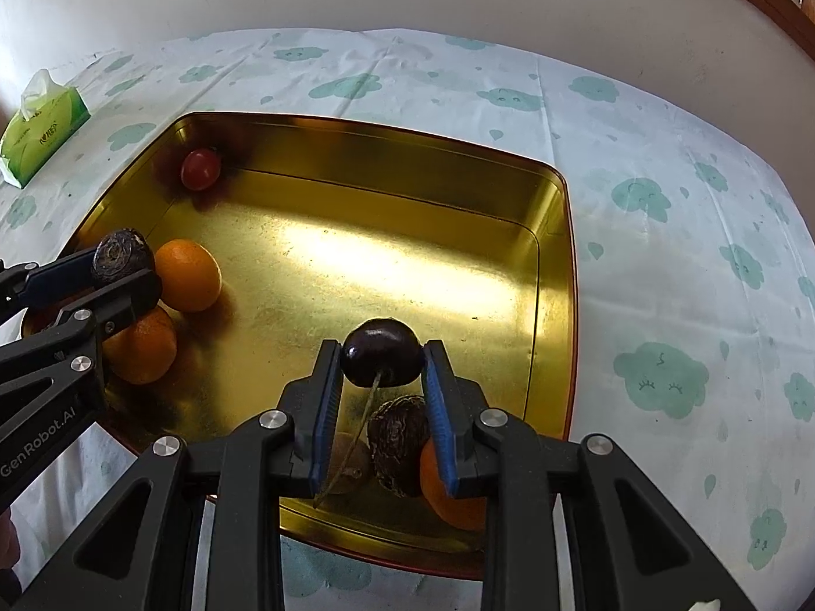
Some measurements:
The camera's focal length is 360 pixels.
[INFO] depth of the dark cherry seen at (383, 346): 11.0 cm.
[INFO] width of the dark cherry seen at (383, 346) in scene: 2.6 cm.
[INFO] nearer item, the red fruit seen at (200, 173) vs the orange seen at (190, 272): The orange.
